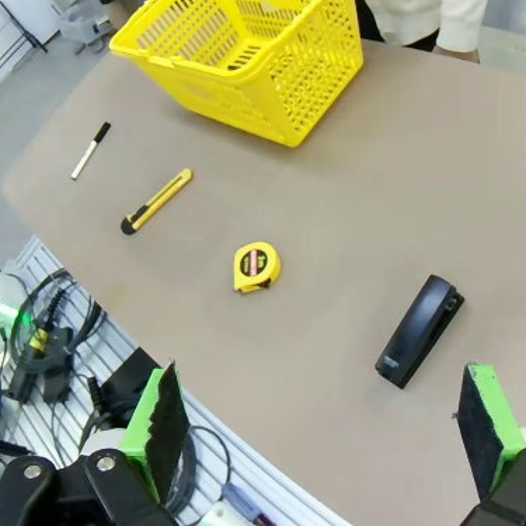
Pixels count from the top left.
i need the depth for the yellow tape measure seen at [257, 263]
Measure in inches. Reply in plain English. In this image, the depth of the yellow tape measure seen at [257, 263] is roughly 24.9 inches.
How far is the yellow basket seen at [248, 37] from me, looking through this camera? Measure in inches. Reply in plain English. The distance between the lens and the yellow basket seen at [248, 37] is 35.7 inches.
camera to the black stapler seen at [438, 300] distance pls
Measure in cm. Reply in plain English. The black stapler seen at [438, 300] is at a depth of 48.9 centimeters.
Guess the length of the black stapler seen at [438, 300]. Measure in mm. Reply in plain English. From one end to the other, the black stapler seen at [438, 300] is roughly 111 millimeters.
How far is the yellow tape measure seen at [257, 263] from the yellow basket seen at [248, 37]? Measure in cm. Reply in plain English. The yellow tape measure seen at [257, 263] and the yellow basket seen at [248, 37] sit about 48.5 centimeters from each other.
